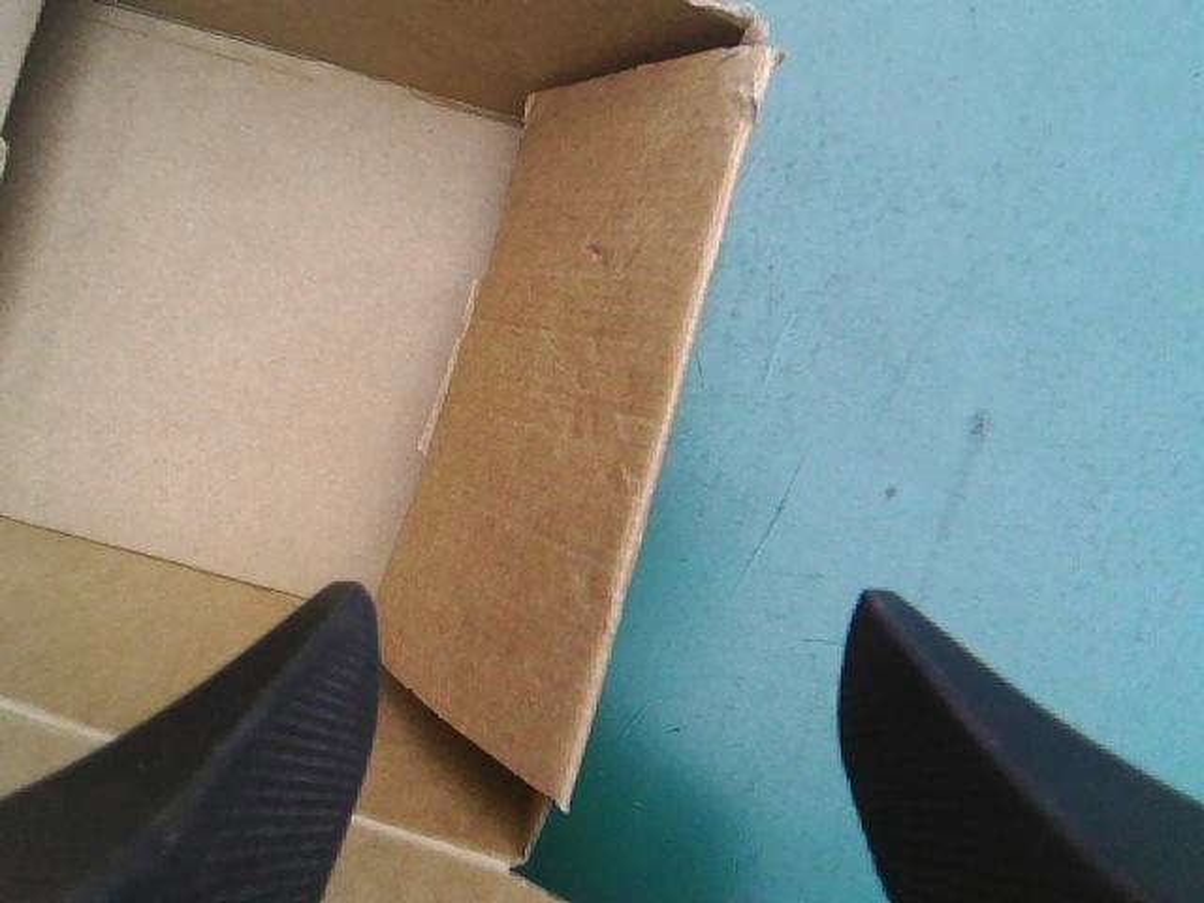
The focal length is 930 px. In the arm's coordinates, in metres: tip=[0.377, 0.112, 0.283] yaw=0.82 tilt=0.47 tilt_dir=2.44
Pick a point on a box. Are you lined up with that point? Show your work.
Box: at (358, 264)
Where the gripper would land: (612, 594)
Offset right in the image: about -0.089 m
Offset up in the image: about 0.099 m
Image right, in the arm's axes = (cos(yaw), sin(yaw)) = (cos(0.82), sin(0.82)) = (0.682, 0.731)
Image up, in the arm's axes = (-sin(yaw), cos(yaw)) = (-0.731, 0.682)
Move = offset right * image right + offset up * image up = -0.089 * (0.682, 0.731) + 0.099 * (-0.731, 0.682) = (-0.133, 0.002) m
New position = tip + move = (0.377, 0.112) + (-0.133, 0.002) = (0.244, 0.114) m
Length of the move = sqrt((-0.133)^2 + 0.002^2) = 0.133 m
Lined up (within 0.02 m)? 0.133 >= 0.02, so no
